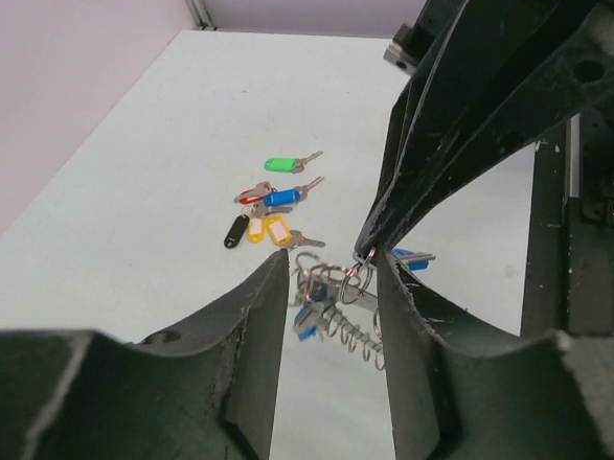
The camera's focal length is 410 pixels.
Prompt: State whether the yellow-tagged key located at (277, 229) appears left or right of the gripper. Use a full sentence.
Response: From the hand's current position, the yellow-tagged key located at (277, 229) is to the left.

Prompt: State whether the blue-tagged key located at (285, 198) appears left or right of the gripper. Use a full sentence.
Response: From the hand's current position, the blue-tagged key located at (285, 198) is to the left.

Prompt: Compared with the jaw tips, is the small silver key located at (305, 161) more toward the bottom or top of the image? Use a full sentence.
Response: The small silver key located at (305, 161) is nearer the top of the image than the jaw tips.

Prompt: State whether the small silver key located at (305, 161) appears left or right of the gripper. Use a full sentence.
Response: From the hand's current position, the small silver key located at (305, 161) is to the left.

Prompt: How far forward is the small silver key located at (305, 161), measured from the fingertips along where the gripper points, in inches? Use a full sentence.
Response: In the gripper's forward direction, the gap from the tips to the small silver key located at (305, 161) measures 13.4 in.

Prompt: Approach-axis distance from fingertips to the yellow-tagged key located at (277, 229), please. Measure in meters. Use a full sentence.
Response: The axial distance from the jaws to the yellow-tagged key located at (277, 229) is 0.227 m.

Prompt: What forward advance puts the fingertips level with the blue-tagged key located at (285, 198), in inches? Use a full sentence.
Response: For the fingertips to be even with the blue-tagged key located at (285, 198), the arm must advance 10.7 in.

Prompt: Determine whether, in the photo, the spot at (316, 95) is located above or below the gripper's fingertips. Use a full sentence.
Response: The spot at (316, 95) appears above the gripper's fingertips in the photo.

